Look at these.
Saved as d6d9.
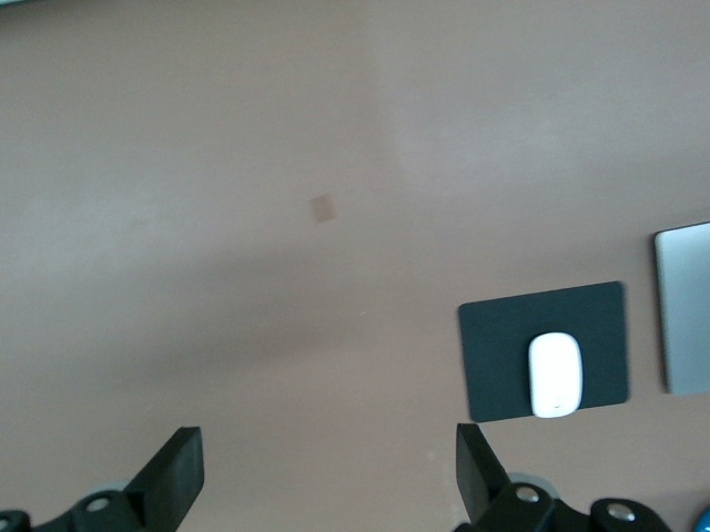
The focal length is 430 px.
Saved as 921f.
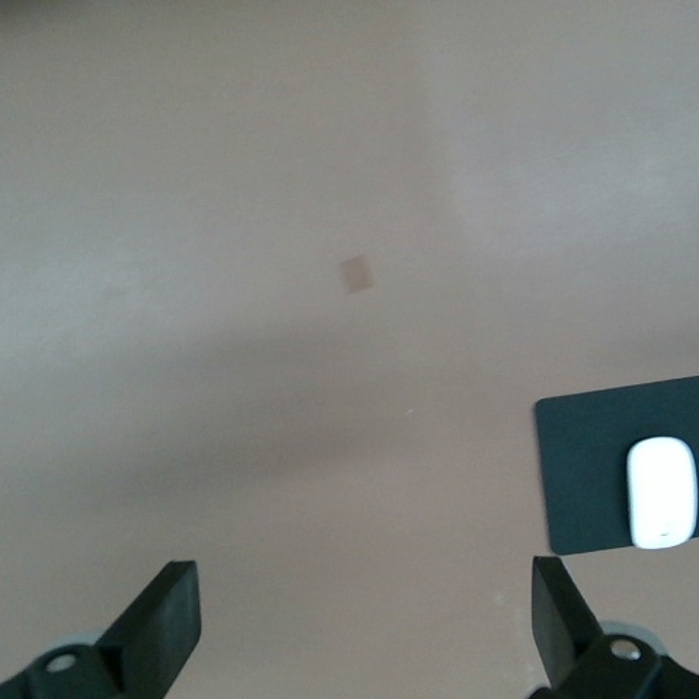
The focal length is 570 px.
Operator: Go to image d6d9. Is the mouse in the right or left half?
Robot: right
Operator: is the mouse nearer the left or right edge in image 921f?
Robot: right
